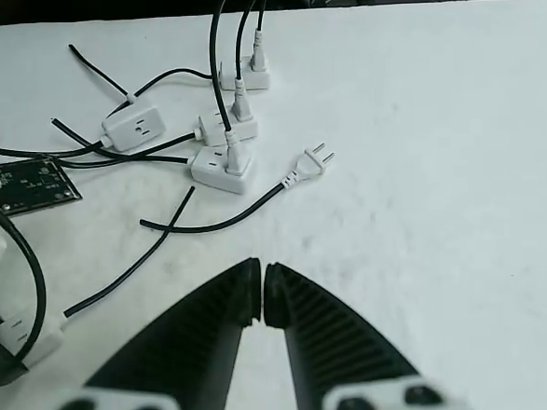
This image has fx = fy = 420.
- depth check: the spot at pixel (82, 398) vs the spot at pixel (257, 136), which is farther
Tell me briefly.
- The spot at pixel (257, 136) is further away.
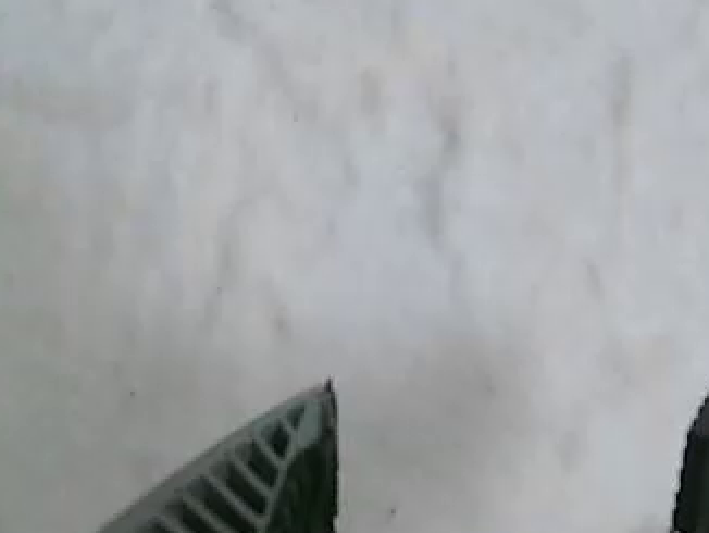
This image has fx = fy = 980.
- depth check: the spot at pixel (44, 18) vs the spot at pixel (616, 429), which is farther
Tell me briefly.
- The spot at pixel (44, 18) is further away.
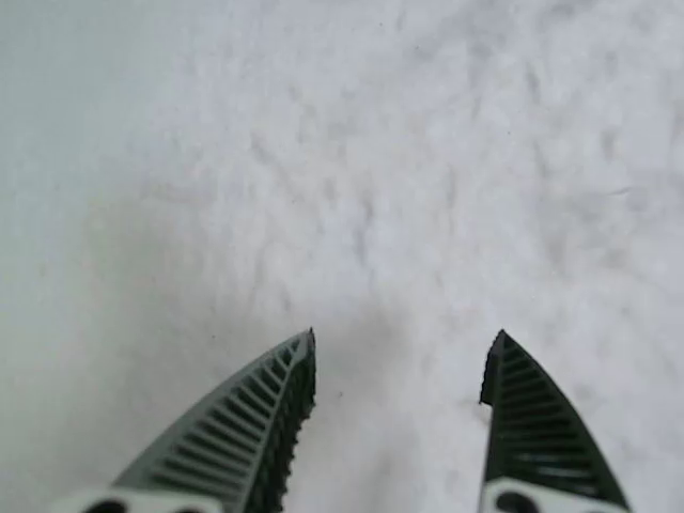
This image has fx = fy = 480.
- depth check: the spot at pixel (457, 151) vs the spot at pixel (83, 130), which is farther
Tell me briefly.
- The spot at pixel (83, 130) is further away.
